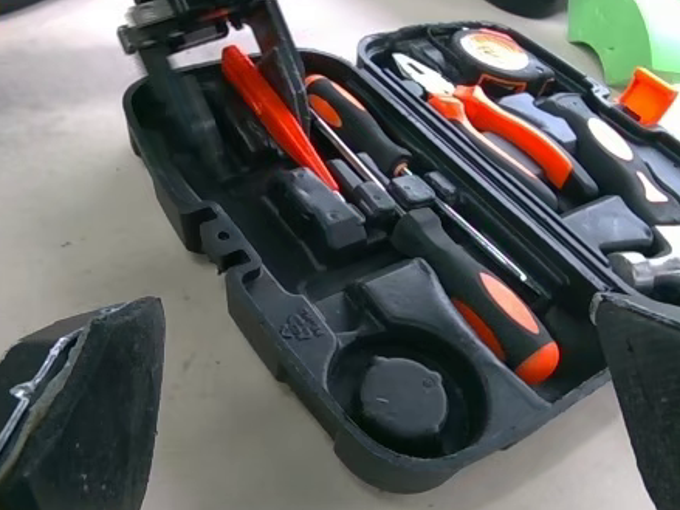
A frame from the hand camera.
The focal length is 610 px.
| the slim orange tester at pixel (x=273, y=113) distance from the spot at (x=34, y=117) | 13 centimeters |
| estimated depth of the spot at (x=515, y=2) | 50 centimeters |
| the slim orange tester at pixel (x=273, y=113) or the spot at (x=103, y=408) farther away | the slim orange tester at pixel (x=273, y=113) |
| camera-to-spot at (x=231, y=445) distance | 21 centimeters |
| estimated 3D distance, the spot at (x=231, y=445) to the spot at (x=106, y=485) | 14 centimeters |
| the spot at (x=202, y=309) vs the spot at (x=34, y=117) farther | the spot at (x=34, y=117) |
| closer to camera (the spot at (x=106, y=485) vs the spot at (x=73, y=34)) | the spot at (x=106, y=485) |
